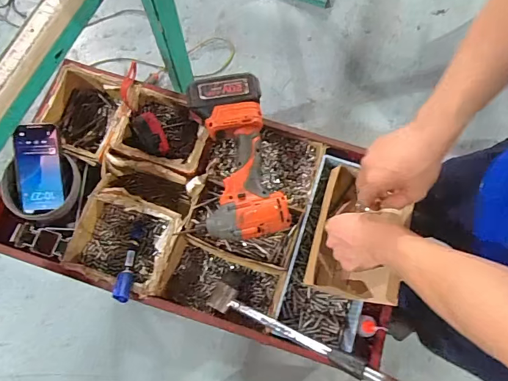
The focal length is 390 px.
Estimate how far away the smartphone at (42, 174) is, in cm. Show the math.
Edges: (34, 123), (44, 212)
Real size parallel to the image plane: about 14.1 cm
Size in the image = sqrt((44 - 34)^2 + (212 - 123)^2) = 90 px
Depth = focal length * real size / size in the image = 390 * 14.1 / 90 = 61.1 cm
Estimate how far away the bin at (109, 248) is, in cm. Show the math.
Edges: (76, 224), (173, 266)
Real size parallel to the image plane: about 17.0 cm
Size in the image = sqrt((173 - 76)^2 + (266 - 224)^2) = 106 px
Depth = focal length * real size / size in the image = 390 * 17.0 / 106 = 62.5 cm
